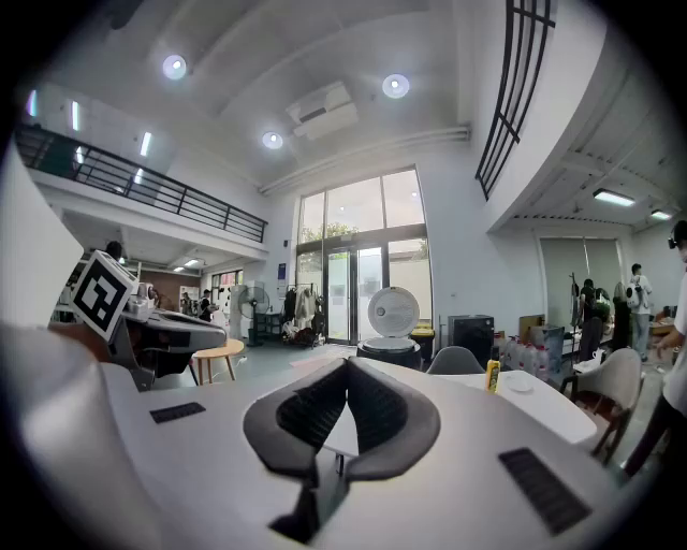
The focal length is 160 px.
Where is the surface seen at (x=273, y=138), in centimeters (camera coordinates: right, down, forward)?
(-215.7, -425.5, 375.8)

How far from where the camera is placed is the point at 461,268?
3.308 metres

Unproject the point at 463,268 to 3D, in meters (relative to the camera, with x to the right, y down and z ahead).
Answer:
(2.733, -0.263, 3.284)

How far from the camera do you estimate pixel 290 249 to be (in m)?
5.449

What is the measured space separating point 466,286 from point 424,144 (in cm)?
425.8

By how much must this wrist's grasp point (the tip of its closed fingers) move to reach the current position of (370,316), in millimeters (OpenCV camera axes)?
(169, 178, 889)

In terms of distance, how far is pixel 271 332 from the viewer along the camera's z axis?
5216 millimetres

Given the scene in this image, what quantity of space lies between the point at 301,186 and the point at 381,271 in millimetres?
4524

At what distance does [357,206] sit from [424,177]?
2201mm

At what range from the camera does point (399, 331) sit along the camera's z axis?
2.967 feet

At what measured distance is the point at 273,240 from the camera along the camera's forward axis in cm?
590.7

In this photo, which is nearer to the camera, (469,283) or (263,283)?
(469,283)

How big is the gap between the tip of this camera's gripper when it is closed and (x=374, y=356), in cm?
60.6

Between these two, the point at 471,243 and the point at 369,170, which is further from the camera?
the point at 369,170

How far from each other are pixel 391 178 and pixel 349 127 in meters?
2.067

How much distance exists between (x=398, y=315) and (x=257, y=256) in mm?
5968

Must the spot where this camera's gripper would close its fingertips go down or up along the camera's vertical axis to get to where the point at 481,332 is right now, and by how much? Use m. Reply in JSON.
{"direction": "down", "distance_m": 0.815}

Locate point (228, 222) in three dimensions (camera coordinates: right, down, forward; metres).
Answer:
(-4.067, -1.969, 4.803)

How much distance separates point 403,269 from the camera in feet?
13.719

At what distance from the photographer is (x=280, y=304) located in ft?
17.450

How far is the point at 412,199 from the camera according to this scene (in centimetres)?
429.0

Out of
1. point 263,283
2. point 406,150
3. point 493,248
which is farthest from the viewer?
point 263,283

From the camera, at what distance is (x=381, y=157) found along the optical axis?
4428mm

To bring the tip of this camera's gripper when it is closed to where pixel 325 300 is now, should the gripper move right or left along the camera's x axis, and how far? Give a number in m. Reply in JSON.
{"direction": "left", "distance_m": 0.595}

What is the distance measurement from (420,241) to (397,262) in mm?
842

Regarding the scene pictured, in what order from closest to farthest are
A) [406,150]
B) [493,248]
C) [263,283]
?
[493,248] → [406,150] → [263,283]

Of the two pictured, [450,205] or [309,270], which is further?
[309,270]
